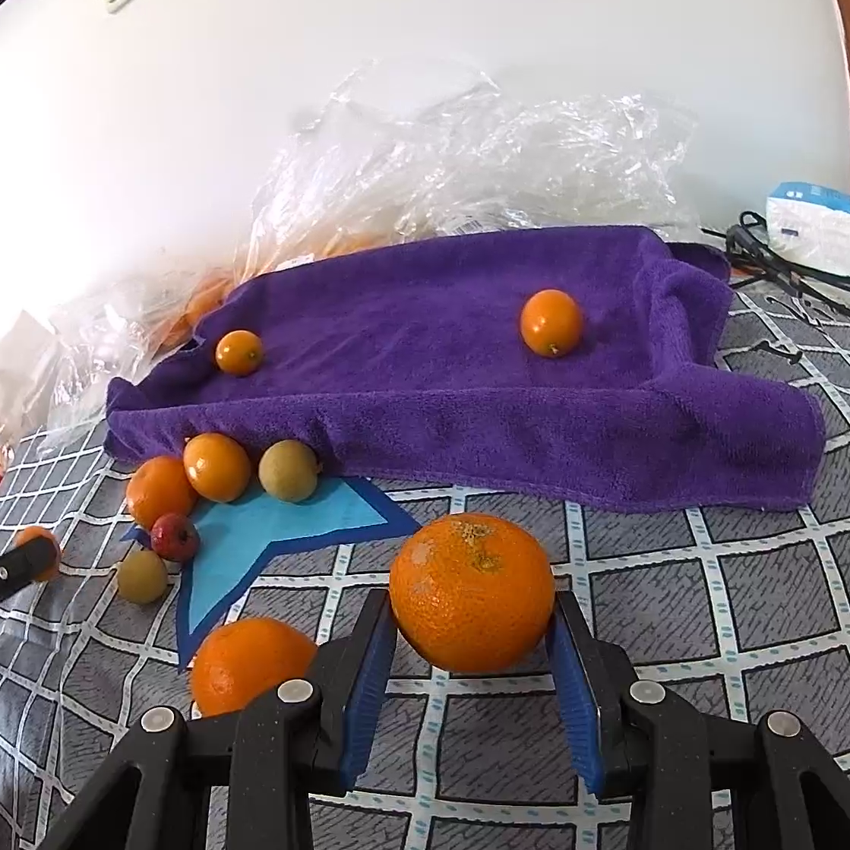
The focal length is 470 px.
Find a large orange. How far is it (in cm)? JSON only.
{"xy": [472, 582], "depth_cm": 9.9}
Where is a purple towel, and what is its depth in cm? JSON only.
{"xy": [400, 365], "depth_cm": 25.1}
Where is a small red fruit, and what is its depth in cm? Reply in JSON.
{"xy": [172, 537], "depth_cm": 17.6}
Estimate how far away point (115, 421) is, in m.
0.234
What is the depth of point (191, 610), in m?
0.163
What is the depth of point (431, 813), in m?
0.099
